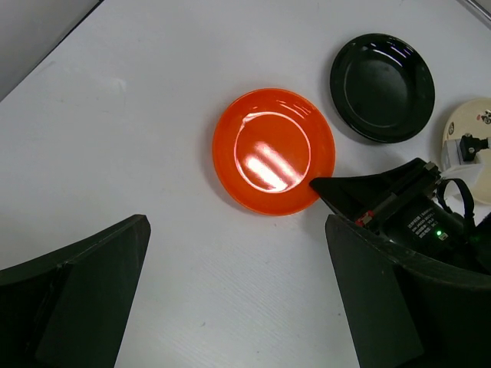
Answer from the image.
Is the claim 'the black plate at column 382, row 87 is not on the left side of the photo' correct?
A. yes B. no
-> A
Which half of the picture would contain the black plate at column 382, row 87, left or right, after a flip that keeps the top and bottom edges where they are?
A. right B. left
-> B
